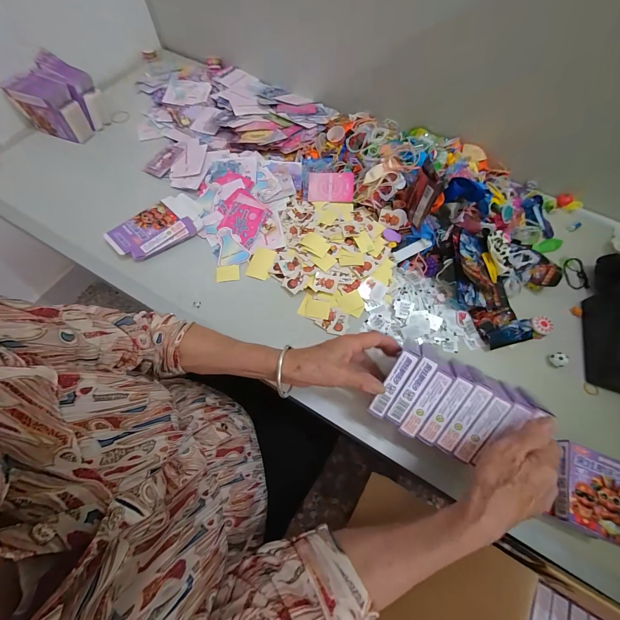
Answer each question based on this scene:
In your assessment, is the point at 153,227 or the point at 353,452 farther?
the point at 353,452

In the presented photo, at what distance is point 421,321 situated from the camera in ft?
1.45

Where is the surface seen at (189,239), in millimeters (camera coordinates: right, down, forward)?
(-222, -130, 508)

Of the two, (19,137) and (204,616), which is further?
(19,137)

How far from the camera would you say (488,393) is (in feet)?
0.98

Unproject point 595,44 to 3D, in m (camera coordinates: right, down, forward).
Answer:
(0.386, -0.359, 0.372)

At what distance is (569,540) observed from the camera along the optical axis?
1.106 feet

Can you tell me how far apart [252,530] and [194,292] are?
14.42 inches

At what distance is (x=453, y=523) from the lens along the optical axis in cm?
24.8

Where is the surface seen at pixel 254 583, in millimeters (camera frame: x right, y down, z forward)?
(-51, 252, 254)

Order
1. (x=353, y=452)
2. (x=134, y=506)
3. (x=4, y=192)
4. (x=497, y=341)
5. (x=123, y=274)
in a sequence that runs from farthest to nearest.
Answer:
(x=353, y=452)
(x=4, y=192)
(x=123, y=274)
(x=497, y=341)
(x=134, y=506)

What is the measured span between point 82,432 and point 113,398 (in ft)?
0.16

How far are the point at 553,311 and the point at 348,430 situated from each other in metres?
0.41

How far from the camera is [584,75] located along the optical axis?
1.341ft

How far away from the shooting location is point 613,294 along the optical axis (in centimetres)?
41.3

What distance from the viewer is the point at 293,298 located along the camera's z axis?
0.47 metres

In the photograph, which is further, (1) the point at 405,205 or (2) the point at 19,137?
(2) the point at 19,137

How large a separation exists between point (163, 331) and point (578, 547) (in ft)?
1.86

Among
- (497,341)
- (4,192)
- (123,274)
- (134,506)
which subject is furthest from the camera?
(4,192)

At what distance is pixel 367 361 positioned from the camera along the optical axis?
376 mm

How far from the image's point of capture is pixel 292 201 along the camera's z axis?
541mm

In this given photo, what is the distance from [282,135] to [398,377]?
52.2cm

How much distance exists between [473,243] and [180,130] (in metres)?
0.66
